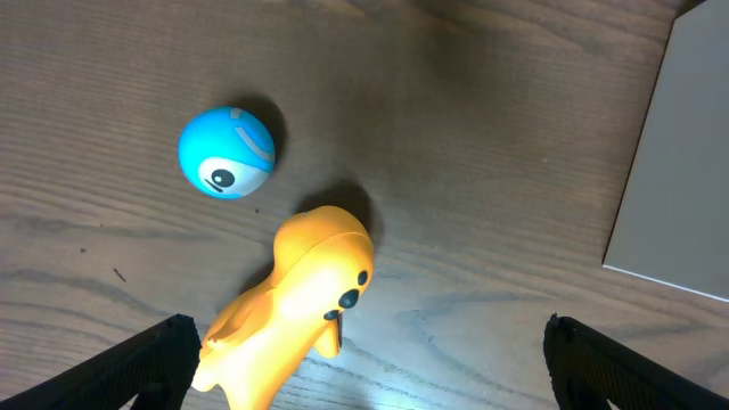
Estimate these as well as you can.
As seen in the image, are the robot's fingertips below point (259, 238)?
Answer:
Yes.
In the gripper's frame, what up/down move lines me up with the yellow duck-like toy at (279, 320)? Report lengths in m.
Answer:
Down by 0.078 meters.
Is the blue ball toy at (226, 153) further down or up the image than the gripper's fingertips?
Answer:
Up.
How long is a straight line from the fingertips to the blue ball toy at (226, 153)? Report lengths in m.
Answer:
0.159 meters.
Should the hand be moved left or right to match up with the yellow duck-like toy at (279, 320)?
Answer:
Left.
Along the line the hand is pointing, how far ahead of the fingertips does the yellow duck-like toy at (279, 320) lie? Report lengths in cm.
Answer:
8.8 centimeters.
